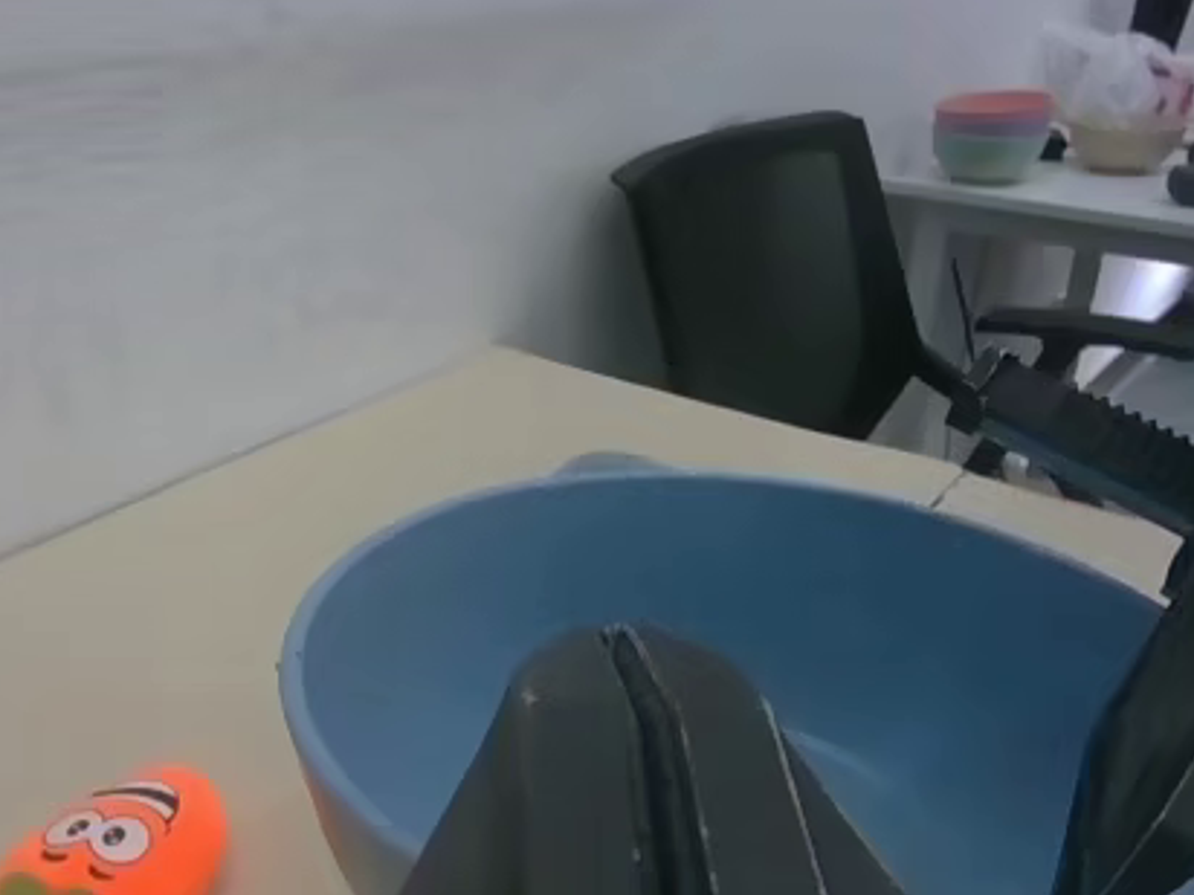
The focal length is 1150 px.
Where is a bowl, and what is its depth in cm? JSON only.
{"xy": [1143, 146], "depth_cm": 104.8}
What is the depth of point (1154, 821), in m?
0.135
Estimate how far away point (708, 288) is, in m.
0.965
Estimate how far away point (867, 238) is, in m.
1.055
